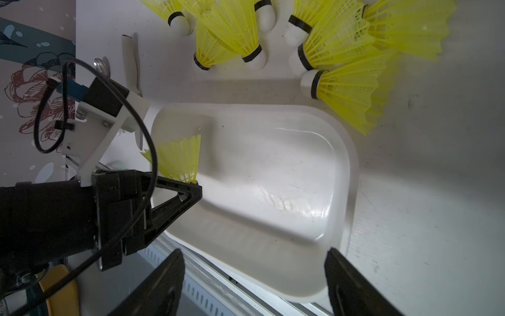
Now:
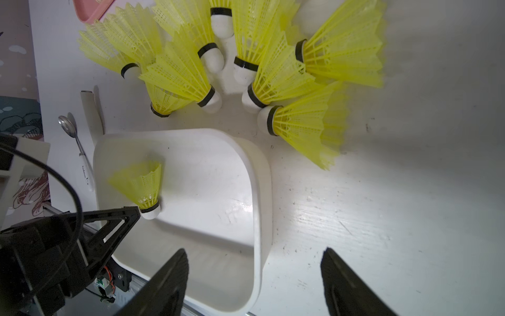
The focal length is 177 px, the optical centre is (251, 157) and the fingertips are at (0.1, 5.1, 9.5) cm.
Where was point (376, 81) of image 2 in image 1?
[434, 52]
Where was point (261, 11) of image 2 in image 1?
out of view
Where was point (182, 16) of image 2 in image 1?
out of view
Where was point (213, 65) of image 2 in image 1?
[265, 22]
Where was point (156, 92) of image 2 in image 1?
[207, 39]
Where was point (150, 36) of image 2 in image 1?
out of view
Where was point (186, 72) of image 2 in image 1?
[243, 21]
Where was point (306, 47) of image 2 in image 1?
[369, 12]
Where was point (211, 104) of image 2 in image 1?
[255, 61]
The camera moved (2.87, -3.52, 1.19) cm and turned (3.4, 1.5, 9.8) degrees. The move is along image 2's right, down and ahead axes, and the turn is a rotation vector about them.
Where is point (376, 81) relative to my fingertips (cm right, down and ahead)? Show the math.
In image 1: (434, 52)
Lens distortion: small
Without the rotation = (434, 52) rotated by (-3.4, -1.5, -9.8) degrees = (400, 41)
Disparity in y = 41 − 81 = -40 px
Pixels from centre = 41 − 157 = -116 px
Depth = (focal length × move down − pixels from centre × move ahead) / disparity = (177 × (-3.52) − (-116) × 1.19) / (-40) = (-623.04 − (-138.04)) / (-40) = -485 / (-40) = 12.1 cm
Right of the camera ≈ 8.6 cm
Down from the camera ≈ -4.8 cm
Offset = (right, down, depth) − fingertips = (8.6, -4.8, 12.1) − (0.1, 5.1, 9.5) = (8.5, -9.9, 2.6) cm
Would the fingertips close on that exact spot? no
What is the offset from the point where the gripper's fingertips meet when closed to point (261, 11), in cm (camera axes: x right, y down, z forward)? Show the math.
In image 1: out of view, so can't triangulate
Depth by eye ≈ 15.4 cm
Right of the camera ≈ 0.8 cm
Down from the camera ≈ -11.8 cm
Offset = (right, down, depth) − fingertips = (0.8, -11.8, 15.4) − (0.1, 5.1, 9.5) = (0.7, -16.9, 5.9) cm
Would the fingertips close on that exact spot? no
